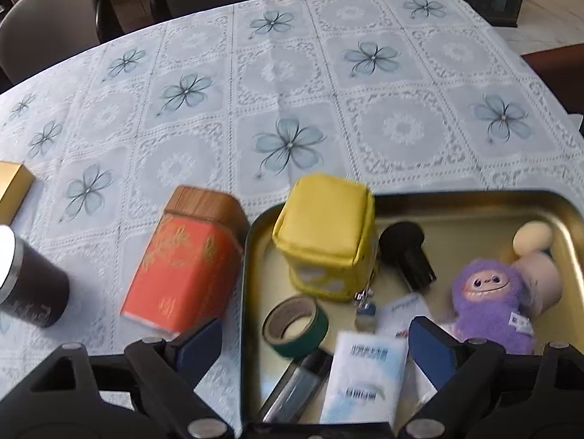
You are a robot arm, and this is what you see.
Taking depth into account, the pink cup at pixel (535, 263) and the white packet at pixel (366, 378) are 15.8 cm apart.
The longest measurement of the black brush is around 5.8 cm.
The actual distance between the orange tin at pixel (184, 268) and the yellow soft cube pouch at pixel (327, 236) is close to 10.6 cm.
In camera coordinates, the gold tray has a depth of 28.5 cm.
